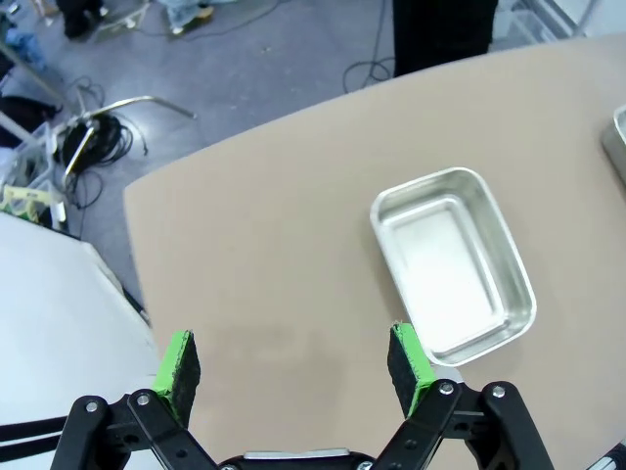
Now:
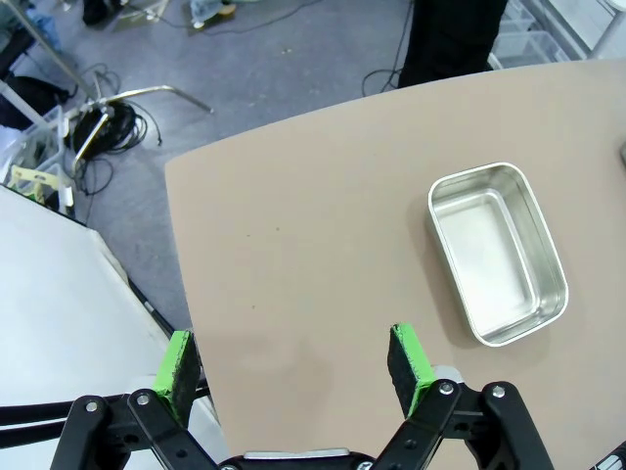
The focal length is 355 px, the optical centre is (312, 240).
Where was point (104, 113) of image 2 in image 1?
[89, 127]
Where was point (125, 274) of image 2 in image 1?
[120, 285]
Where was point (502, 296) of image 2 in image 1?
[464, 308]
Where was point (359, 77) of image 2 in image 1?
[339, 72]
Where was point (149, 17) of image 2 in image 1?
[129, 25]
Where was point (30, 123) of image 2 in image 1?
[20, 142]
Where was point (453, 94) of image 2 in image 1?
[409, 93]
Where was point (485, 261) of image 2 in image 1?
[445, 273]
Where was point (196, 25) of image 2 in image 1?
[175, 31]
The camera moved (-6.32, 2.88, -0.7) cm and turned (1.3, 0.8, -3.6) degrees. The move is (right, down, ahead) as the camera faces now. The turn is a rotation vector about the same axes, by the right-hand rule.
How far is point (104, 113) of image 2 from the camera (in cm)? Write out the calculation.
Same point in image 1: (89, 127)
Lens distortion: too large to triangulate
Depth ≈ 142.1 cm
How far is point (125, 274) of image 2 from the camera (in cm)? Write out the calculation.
Same point in image 1: (120, 285)
Lens distortion: too large to triangulate
Depth ≈ 137.8 cm
